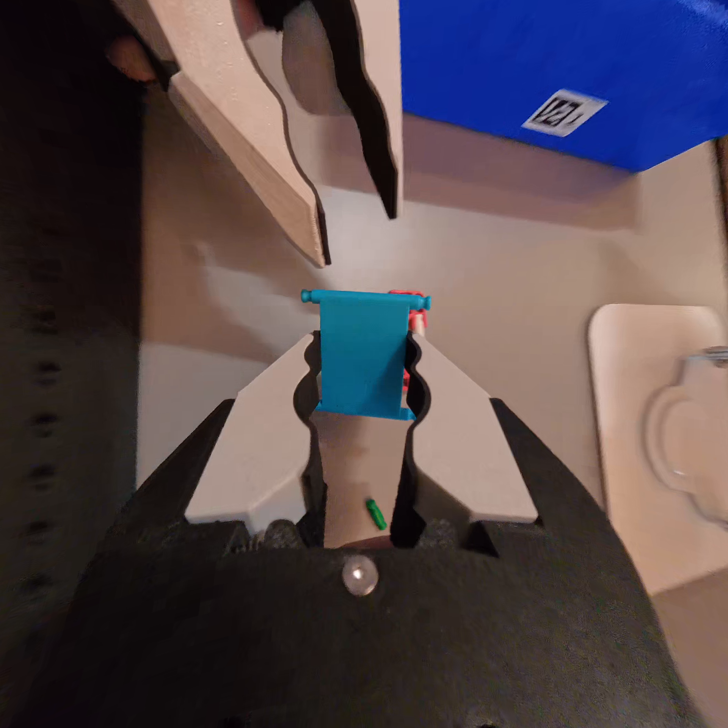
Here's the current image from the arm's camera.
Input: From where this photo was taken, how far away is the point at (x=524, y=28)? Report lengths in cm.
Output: 15.4 centimeters from the camera.
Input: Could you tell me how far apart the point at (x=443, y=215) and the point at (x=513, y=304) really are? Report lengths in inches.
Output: Estimated: 3.2 inches.
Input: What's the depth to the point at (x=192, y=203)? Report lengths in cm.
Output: Estimated at 16.7 centimeters.
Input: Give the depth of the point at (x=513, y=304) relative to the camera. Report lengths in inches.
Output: About 8.9 inches.
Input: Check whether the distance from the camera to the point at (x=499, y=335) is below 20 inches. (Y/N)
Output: Y
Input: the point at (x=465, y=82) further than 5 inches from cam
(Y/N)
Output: Y
